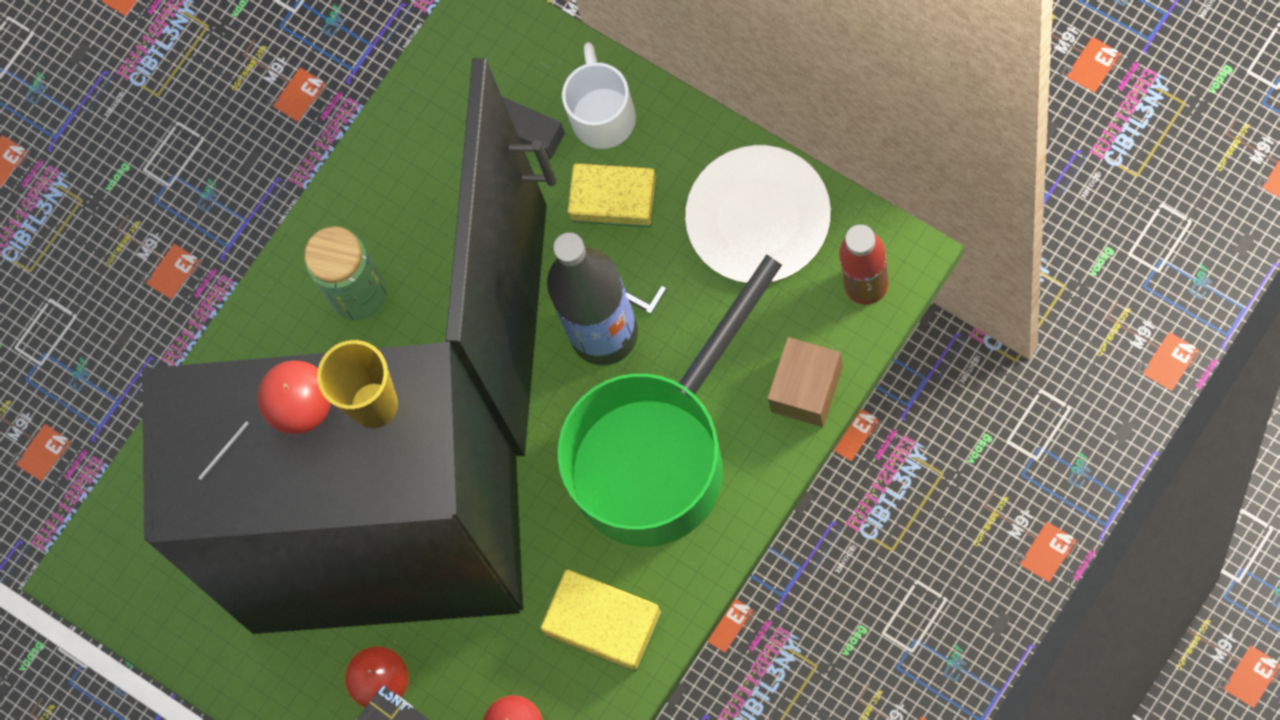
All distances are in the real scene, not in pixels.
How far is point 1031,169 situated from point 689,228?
396 millimetres

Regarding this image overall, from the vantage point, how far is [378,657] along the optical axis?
3352 mm

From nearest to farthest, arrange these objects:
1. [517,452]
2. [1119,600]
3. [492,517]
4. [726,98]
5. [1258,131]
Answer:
[1119,600] → [492,517] → [517,452] → [726,98] → [1258,131]

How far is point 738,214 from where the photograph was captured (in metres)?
3.505

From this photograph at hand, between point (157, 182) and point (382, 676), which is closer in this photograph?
point (382, 676)

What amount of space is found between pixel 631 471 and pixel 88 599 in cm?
61.1

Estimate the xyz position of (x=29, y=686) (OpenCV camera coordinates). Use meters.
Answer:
(-0.828, 0.443, 4.299)

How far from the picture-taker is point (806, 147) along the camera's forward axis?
4019 millimetres

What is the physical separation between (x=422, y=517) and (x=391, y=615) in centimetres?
41.7

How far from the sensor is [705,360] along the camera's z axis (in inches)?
132.28

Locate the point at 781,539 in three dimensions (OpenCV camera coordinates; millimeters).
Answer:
(190, 240, 4244)

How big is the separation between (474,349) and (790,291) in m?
0.493

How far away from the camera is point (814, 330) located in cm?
346.2

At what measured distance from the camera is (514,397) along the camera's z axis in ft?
11.046

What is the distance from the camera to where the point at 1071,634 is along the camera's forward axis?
273.6 centimetres

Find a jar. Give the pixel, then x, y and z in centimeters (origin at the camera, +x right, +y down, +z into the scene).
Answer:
(345,273), at (-31.4, -9.2, 338.3)

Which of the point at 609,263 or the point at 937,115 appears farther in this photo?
the point at 937,115

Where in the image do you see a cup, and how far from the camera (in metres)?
(358, 383), 3.014 metres

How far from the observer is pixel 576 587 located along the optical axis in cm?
337.1
